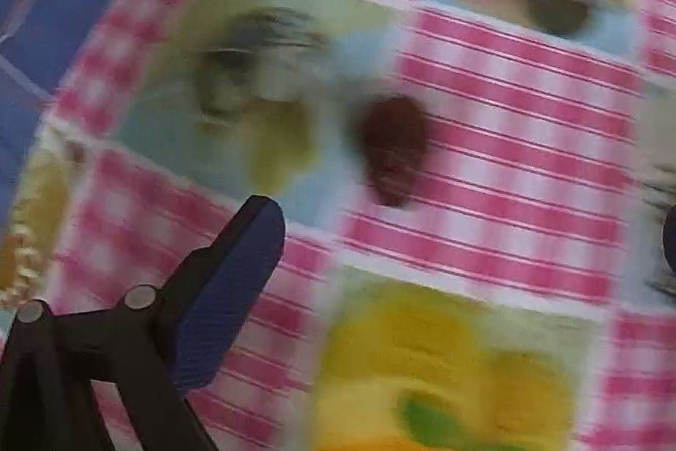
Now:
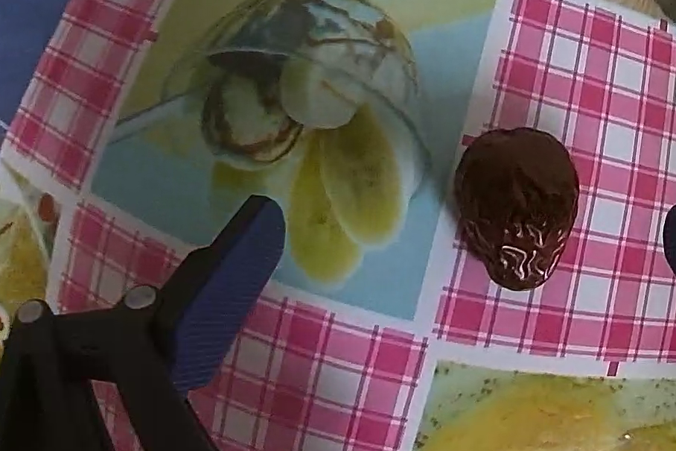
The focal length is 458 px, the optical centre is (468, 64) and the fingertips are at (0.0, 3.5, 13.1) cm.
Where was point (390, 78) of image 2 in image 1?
[319, 68]
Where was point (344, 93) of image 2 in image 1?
[288, 78]
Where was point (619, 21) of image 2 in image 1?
[496, 31]
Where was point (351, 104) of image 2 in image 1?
[292, 85]
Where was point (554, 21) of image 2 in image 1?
[443, 32]
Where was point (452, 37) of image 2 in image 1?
[365, 42]
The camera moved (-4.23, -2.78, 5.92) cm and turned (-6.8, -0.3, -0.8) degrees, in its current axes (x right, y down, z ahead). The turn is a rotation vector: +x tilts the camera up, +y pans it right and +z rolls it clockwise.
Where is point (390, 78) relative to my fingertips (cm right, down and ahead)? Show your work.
In image 1: (319, 68)
Lens distortion: too large to triangulate
Estimated depth ≈ 14.4 cm
Right of the camera = (x − centre x) × depth / focal length = (390 − 468) × 14.4 / 458 = -2.5 cm
Down from the camera = (y − centre y) × depth / focal length = (78 − 64) × 14.4 / 458 = 0.4 cm
From the fingertips = (right, down, depth) − fingertips = (-2.5, 0.4, 14.4) − (0.0, 3.5, 13.1) = (-2.5, -3.1, 1.3) cm
Is that point where the fingertips would close? no
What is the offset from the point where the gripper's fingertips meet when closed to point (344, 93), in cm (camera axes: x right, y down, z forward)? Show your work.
In image 1: (288, 78)
Lens distortion: small
With the camera's turn undone = (288, 78) rotated by (6.8, 0.3, 0.8) degrees = (290, 21)
Parallax in y = 21 − 93 = -72 px
Pixels from centre = 21 − 64 = -43 px
Depth = (focal length × move down − pixels from centre × move ahead) / parallax = (458 × (-2.78) − (-43) × 5.92) / (-72) = (-1273.24 − (-254.56)) / (-72) = -1018.68 / (-72) = 14.1 cm
Right of the camera ≈ -4.0 cm
Down from the camera ≈ 0.9 cm
From the fingertips = (right, down, depth) − fingertips = (-4.0, 0.9, 14.1) − (0.0, 3.5, 13.1) = (-4.0, -2.6, 1.0) cm
Is that point where the fingertips would close? no
